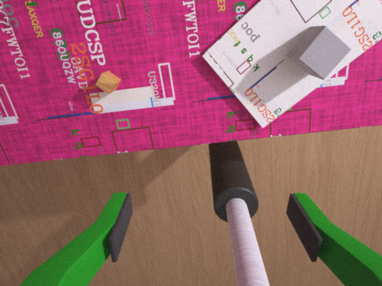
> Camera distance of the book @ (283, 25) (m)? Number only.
0.36
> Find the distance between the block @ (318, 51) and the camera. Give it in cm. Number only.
32
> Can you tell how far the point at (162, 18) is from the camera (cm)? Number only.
37
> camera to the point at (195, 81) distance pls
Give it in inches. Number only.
16
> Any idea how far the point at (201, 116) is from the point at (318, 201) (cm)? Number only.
108
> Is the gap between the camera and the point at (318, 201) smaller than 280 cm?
yep
